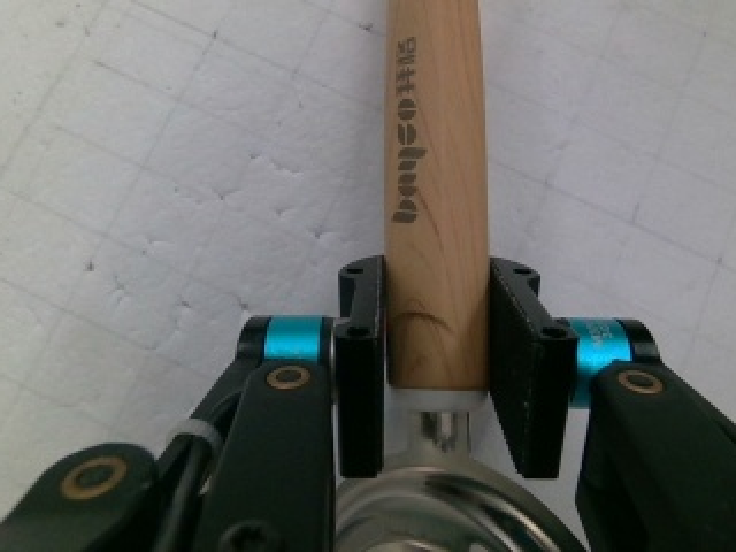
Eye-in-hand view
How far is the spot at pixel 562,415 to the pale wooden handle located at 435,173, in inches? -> 1.7
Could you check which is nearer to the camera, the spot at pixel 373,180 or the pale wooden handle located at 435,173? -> pale wooden handle located at 435,173
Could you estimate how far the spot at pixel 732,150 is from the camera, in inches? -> 5.0
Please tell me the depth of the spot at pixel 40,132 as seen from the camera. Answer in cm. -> 12.8
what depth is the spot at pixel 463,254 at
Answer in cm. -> 8.5
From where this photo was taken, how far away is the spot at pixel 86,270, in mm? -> 122
